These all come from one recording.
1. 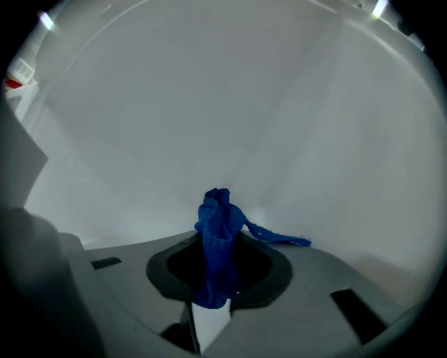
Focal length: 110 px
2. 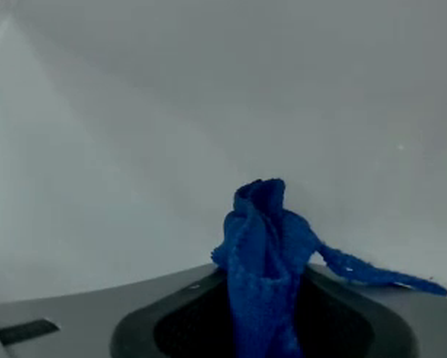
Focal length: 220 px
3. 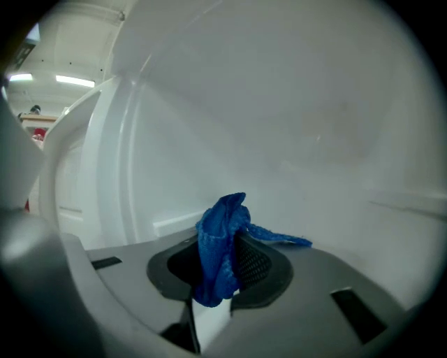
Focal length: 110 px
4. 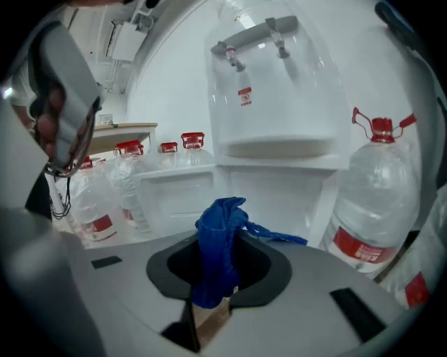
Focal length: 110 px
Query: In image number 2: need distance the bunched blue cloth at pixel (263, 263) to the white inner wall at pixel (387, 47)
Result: Roughly 16.3 cm
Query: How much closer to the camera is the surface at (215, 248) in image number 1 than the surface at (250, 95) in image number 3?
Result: 7.9 cm
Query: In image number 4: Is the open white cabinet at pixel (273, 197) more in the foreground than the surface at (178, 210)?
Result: Yes
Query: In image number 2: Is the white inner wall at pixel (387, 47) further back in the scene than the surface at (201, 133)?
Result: No
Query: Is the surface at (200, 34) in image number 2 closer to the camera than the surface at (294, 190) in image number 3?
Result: No
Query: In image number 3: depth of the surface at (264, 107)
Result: Roughly 14.9 cm
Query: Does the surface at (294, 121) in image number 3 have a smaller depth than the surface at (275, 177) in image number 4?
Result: Yes
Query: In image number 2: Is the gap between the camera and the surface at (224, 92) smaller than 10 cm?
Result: No
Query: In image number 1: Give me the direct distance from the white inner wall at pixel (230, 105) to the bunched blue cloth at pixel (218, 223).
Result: Roughly 16.8 cm
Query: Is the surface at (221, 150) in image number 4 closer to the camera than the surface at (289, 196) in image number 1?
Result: No
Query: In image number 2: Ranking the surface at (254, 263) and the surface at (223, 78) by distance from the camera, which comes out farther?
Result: The surface at (223, 78)
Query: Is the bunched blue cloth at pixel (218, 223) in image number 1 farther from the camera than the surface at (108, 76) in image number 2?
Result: No
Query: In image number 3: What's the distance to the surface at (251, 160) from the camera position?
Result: Roughly 17.3 cm
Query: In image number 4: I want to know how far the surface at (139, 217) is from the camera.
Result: Roughly 35.6 cm
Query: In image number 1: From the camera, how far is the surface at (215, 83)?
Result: Roughly 14.9 cm
